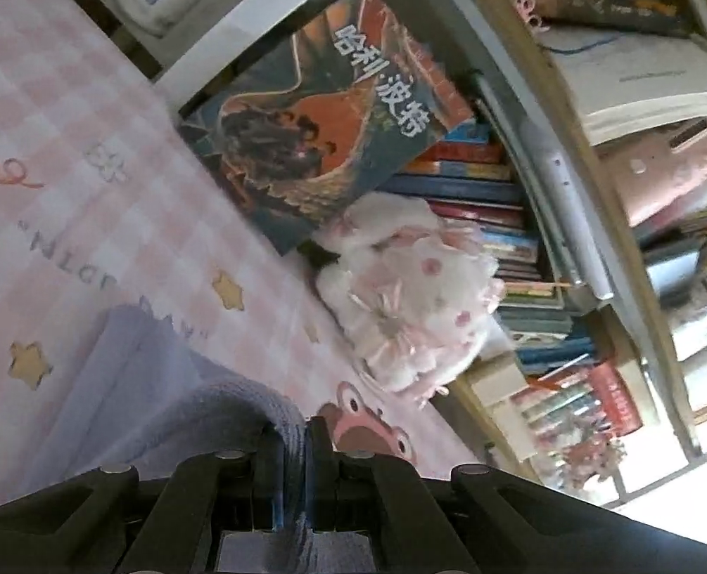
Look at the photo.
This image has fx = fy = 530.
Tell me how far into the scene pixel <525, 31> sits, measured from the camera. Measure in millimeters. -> 444 mm
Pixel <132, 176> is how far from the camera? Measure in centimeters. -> 37.5 cm
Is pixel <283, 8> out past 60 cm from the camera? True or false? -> false
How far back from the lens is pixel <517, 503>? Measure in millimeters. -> 83 mm
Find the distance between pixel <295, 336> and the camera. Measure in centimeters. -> 46.4 cm
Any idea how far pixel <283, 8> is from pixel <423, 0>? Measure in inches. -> 12.4 in
